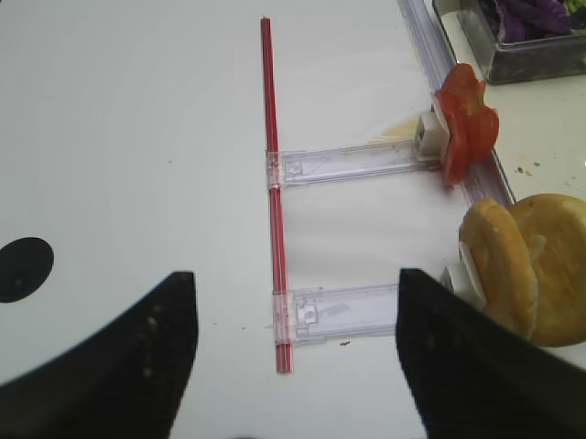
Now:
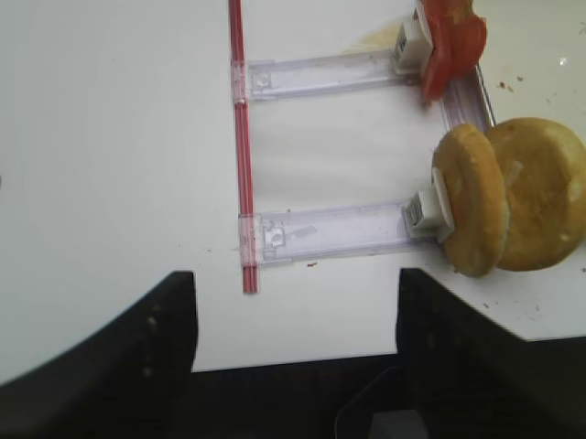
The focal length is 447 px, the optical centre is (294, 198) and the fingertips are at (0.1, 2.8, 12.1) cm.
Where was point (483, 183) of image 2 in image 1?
[508, 250]
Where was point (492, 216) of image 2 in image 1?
[520, 282]
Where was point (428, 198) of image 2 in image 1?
[457, 272]
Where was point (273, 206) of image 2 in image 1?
[305, 283]
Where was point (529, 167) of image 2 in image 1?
[552, 240]
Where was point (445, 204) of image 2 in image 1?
[474, 277]
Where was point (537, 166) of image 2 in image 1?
[559, 239]
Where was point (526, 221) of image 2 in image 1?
[556, 293]
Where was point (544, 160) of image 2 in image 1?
[565, 232]
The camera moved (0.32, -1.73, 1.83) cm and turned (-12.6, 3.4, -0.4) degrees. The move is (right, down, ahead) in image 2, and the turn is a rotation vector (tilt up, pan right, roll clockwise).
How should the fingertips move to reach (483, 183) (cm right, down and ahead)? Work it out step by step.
In image 1: (508, 250)
Lens distortion: small
Corrected for the turn = (508, 250) rotated by (12.6, -3.4, 0.4) degrees = (476, 153)
Shift in y = 153 - 183 = -30 px
Pixels from centre = 153 - 198 = -45 px
Depth = (focal length * move down - pixels from centre * move ahead) / shift = (447 * (-1.73) - (-45) * 1.83) / (-30) = (-773.31 - (-82.35)) / (-30) = -690.96 / (-30) = 23.0 cm
Right of the camera = (x - centre x) * depth / focal length = (483 - 294) * 23.0 / 447 = 9.7 cm
Down from the camera = (y - centre y) * depth / focal length = (183 - 198) * 23.0 / 447 = -0.8 cm
From the fingertips = (right, down, depth) - fingertips = (9.7, -0.8, 23.0) - (0.1, 2.8, 12.1) = (9.6, -3.6, 10.9) cm
Between the fingers? no
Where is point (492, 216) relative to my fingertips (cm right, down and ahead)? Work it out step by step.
In image 1: (520, 282)
Lens distortion: small
Corrected for the turn = (520, 282) rotated by (12.6, -3.4, 0.4) degrees = (484, 183)
Shift in y = 183 - 216 = -33 px
Pixels from centre = 183 - 198 = -15 px
Depth = (focal length * move down - pixels from centre * move ahead) / shift = (447 * (-1.73) - (-15) * 1.83) / (-33) = (-773.31 - (-27.45)) / (-33) = -745.86 / (-33) = 22.6 cm
Right of the camera = (x - centre x) * depth / focal length = (492 - 294) * 22.6 / 447 = 10.0 cm
Down from the camera = (y - centre y) * depth / focal length = (216 - 198) * 22.6 / 447 = 0.9 cm
From the fingertips = (right, down, depth) - fingertips = (10.0, 0.9, 22.6) - (0.1, 2.8, 12.1) = (9.9, -1.9, 10.5) cm
Between the fingers? no
